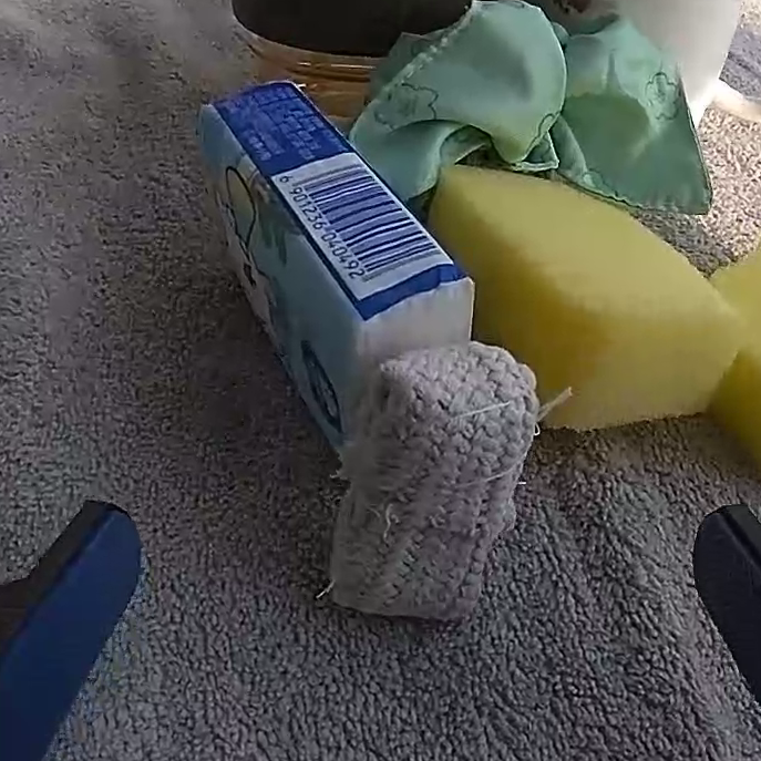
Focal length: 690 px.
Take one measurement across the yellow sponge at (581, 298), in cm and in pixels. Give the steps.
Physical span ≈ 7.2 cm
Opposite edges: (471, 167), (680, 414)
Span in pixels = √((680 - 471)² + (414 - 167)²) = 324 px
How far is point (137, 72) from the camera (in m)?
0.248
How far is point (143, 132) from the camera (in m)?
0.218
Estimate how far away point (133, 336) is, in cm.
15.9
